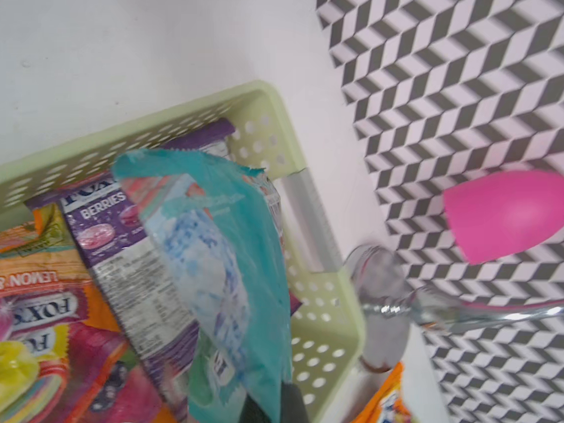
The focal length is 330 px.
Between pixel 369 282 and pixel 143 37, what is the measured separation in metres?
0.38

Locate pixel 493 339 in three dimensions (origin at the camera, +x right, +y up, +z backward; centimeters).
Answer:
(29.0, -16.5, -49.8)

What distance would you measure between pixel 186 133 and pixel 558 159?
368 mm

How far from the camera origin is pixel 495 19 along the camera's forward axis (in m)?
0.34

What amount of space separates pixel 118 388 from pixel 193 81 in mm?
236

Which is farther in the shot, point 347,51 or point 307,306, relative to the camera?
point 347,51

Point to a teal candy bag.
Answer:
[232,256]

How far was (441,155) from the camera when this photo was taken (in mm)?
421

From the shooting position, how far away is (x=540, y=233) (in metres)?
0.33

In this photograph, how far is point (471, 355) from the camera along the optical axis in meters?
0.53

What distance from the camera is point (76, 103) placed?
0.22 metres

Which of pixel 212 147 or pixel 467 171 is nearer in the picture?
pixel 212 147

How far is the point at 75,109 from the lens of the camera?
0.712 feet

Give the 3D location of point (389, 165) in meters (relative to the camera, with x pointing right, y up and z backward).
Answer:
(0.141, 0.057, -0.461)

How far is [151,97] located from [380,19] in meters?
0.28

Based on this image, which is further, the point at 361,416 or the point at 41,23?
the point at 361,416

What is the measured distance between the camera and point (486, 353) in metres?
0.51

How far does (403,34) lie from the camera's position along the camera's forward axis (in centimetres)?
38.9
